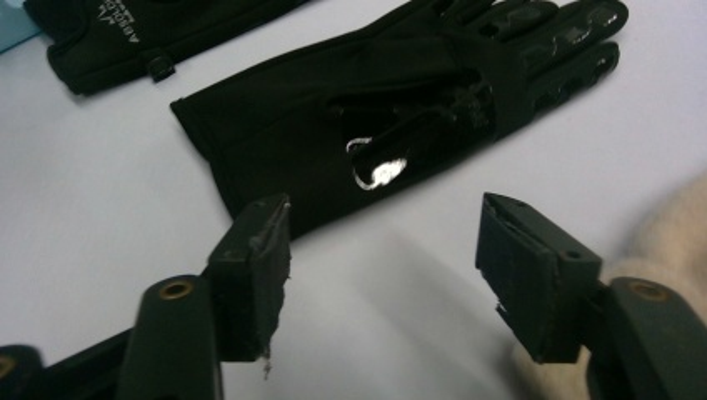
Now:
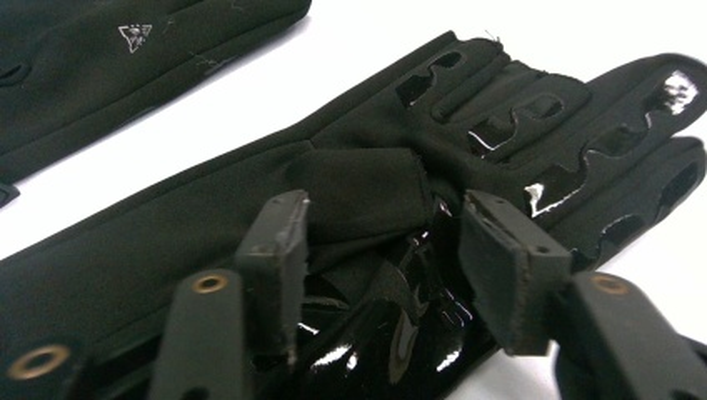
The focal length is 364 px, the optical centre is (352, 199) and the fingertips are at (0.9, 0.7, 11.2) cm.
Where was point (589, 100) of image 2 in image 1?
[556, 13]
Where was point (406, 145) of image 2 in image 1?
[440, 35]
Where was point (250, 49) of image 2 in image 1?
out of view
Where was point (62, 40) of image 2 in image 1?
out of view
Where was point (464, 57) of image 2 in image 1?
out of view
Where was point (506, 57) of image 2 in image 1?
out of view
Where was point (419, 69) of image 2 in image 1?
out of view
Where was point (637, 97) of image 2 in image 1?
[583, 15]
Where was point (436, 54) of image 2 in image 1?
out of view
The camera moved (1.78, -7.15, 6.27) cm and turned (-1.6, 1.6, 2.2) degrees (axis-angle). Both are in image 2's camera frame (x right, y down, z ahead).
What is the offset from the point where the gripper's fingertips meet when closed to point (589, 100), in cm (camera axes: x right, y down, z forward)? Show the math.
Same point in image 1: (556, 13)
Lens distortion: small
Without the rotation = (556, 13) rotated by (1.6, -1.6, -2.2) degrees = (538, -5)
Parallax in y = -5 − 100 = -105 px
Pixels from centre = -5 − 199 = -204 px
Depth = (focal length × move down − pixels from centre × move ahead) / parallax = (364 × (-7.15) − (-204) × 6.27) / (-105) = (-2602.6 − (-1279.08)) / (-105) = -1323.52 / (-105) = 12.6 cm
Right of the camera = (x − centre x) × depth / focal length = (589 − 352) × 12.6 / 364 = 8.2 cm
Down from the camera = (y − centre y) × depth / focal length = (100 − 199) × 12.6 / 364 = -3.4 cm
Offset = (right, down, depth) − fingertips = (8.2, -3.4, 12.6) − (0.9, 0.7, 11.2) = (7.3, -4.1, 1.4) cm
Between the fingers? no
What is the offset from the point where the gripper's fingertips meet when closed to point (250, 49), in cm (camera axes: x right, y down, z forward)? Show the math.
Same point in image 1: out of view, so can't triangulate
Depth by eye ≈ 16.0 cm
Right of the camera = (x − centre x) × depth / focal length = (250 − 352) × 16.0 / 364 = -4.5 cm
Down from the camera = (y − centre y) × depth / focal length = (49 − 199) × 16.0 / 364 = -6.6 cm
Offset = (right, down, depth) − fingertips = (-4.5, -6.6, 16.0) − (0.9, 0.7, 11.2) = (-5.4, -7.3, 4.8) cm
Between the fingers? no
